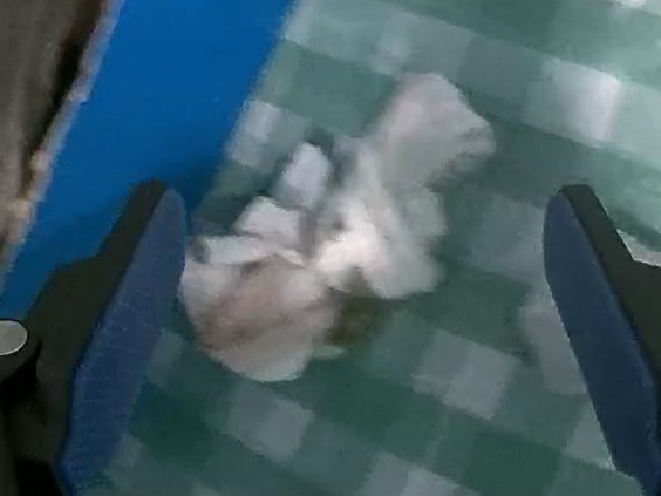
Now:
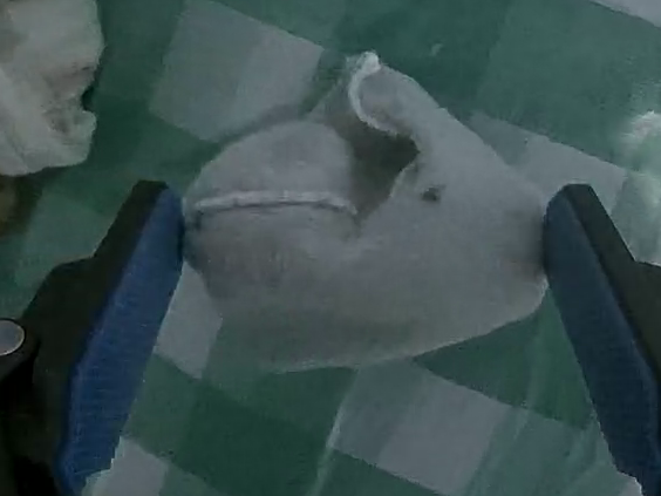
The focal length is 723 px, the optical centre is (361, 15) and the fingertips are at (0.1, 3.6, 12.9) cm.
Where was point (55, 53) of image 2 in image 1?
[427, 225]
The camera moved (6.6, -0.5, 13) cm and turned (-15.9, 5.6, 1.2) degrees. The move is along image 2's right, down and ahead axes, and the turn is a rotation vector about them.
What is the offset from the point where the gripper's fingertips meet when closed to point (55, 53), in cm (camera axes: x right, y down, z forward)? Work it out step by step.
Same point in image 1: (427, 225)
Lens distortion: too large to triangulate
Estimated depth ≈ 14.8 cm
Right of the camera ≈ -6.7 cm
Down from the camera ≈ 0.8 cm
From the fingertips = (right, down, depth) - fingertips = (-6.7, 0.8, 14.8) - (0.1, 3.6, 12.9) = (-6.8, -2.8, 1.9) cm
Between the fingers? no
